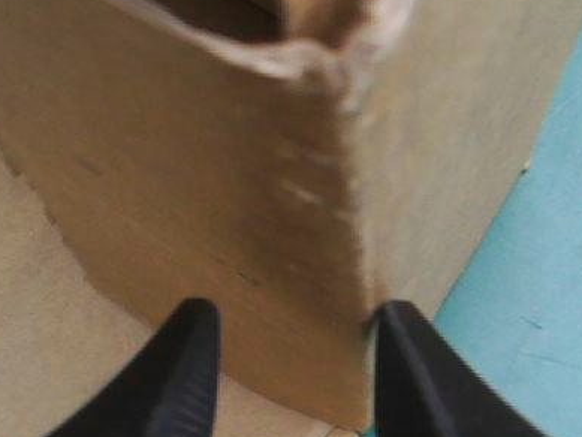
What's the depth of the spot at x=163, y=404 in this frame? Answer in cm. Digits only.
8.8
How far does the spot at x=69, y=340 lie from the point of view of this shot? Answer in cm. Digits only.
24.1
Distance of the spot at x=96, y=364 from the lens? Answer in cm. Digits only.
23.7
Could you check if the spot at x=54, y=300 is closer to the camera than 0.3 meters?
yes
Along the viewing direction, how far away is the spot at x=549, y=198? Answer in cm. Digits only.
24.1
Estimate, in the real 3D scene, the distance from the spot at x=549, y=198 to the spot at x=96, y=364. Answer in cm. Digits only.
15.4
